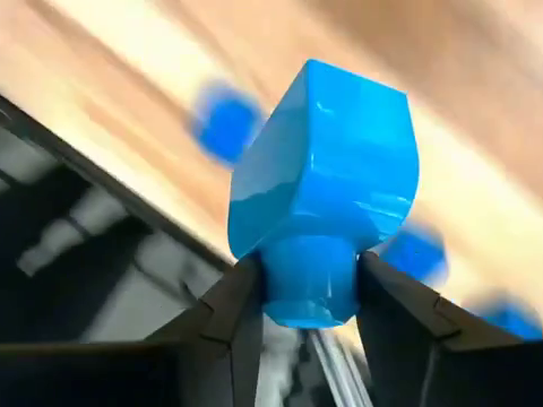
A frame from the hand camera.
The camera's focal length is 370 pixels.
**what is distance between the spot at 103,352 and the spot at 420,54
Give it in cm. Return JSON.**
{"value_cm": 17.3}

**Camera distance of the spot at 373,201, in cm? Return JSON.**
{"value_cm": 8.7}

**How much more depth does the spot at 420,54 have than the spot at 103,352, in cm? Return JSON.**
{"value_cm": 12.8}

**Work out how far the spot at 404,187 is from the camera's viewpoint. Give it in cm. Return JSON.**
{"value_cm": 9.0}

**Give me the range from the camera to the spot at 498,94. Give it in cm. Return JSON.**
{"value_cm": 16.3}

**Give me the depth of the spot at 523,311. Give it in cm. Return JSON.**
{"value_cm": 22.7}

